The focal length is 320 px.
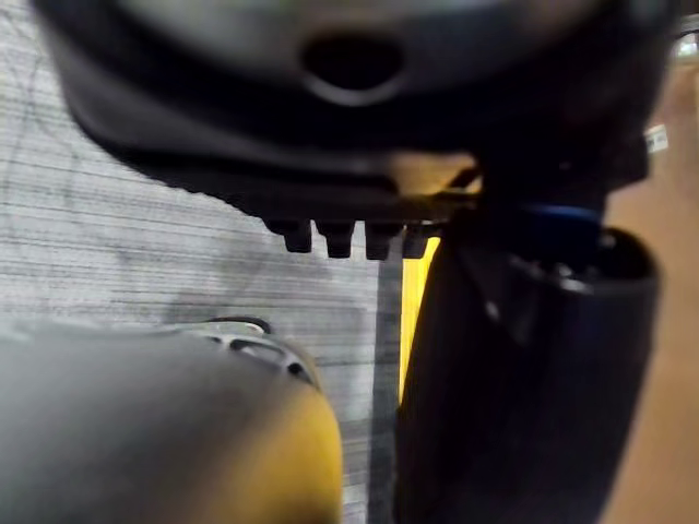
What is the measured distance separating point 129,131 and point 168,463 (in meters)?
0.093

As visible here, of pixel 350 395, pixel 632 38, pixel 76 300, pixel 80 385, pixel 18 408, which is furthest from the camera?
pixel 350 395

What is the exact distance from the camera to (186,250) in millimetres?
540

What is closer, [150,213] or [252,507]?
[252,507]

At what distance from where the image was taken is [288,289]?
594 millimetres

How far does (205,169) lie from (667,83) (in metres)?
0.561

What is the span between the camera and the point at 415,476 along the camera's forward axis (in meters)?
0.060

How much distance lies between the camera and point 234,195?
0.199 ft

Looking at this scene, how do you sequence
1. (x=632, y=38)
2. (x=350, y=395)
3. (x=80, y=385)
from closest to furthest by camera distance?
(x=632, y=38), (x=80, y=385), (x=350, y=395)

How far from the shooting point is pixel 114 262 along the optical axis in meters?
0.506

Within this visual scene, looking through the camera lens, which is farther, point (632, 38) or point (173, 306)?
point (173, 306)

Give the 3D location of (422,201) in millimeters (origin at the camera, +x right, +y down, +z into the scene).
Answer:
(10, -14, 57)

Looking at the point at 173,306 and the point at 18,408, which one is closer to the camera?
the point at 18,408

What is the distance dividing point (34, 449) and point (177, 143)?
8.9cm

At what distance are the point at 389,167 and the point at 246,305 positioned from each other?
55.7 centimetres

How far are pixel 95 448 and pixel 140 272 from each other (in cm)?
51.7

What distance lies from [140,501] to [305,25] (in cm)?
10.3

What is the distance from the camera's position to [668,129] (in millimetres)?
386

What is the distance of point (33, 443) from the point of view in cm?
8.0

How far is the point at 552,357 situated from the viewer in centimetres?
4.7

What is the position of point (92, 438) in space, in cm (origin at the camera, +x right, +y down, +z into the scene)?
(-7.7, 4.5, 9.1)

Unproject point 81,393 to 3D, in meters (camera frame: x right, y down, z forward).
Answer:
(-0.102, 0.041, 0.116)

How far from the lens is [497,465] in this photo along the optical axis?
50 mm
